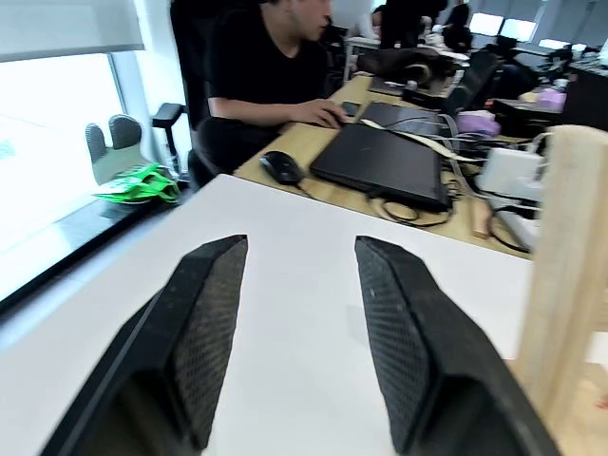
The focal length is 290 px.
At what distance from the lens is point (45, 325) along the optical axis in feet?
0.866

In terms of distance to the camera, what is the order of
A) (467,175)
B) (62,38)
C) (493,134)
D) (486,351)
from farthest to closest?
(62,38), (493,134), (467,175), (486,351)

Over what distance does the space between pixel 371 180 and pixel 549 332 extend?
0.396 meters

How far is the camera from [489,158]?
0.535 meters

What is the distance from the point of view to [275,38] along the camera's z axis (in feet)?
2.989

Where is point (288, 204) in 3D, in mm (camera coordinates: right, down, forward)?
(-23, -50, 466)

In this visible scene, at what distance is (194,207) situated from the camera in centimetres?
42.9

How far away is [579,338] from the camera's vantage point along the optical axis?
0.551 ft

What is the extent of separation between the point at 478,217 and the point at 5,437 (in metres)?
0.642

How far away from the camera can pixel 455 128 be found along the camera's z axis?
0.865 m

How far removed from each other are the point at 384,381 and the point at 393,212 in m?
0.454

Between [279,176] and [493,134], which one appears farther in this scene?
[493,134]

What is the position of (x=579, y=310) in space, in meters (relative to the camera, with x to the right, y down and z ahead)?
(0.155, 0.042, 0.161)

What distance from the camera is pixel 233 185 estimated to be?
0.493 metres

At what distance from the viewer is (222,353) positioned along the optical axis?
3.01 inches

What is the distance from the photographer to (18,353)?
242 mm

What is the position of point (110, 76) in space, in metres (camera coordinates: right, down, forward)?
(-0.926, -0.768, 1.394)

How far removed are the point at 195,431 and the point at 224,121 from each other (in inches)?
34.40

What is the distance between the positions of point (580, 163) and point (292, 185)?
428 millimetres

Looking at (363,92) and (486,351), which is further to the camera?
(363,92)

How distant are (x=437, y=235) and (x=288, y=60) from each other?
2.609 feet

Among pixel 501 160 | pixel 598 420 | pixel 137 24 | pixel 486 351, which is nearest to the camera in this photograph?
pixel 486 351
